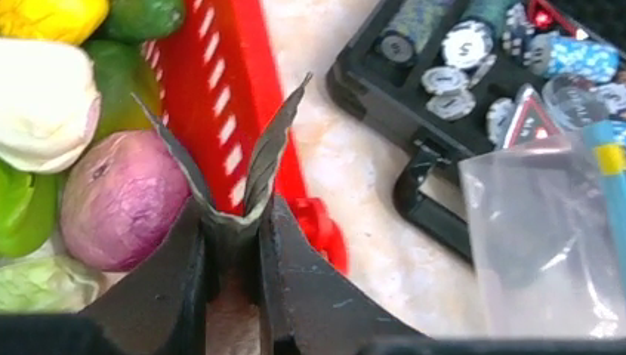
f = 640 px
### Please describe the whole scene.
A dark gripper with two pointed fingers reaches over a pale surface. On the left are a red basket with slotted sides and a colorful group of vegetable-like items, including a round purple one. On the right are an open black case holding chips and a clear plastic bag or sleeve.

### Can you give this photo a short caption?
Gripper above a cluttered surface

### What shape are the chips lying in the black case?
Round, flat discs

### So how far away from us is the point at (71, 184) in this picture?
30.7 cm

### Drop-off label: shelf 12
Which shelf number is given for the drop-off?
Shelf 12

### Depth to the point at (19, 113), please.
24.9 cm

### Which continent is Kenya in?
Africa

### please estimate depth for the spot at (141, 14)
33.8 cm

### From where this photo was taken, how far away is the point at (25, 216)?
27.7 cm

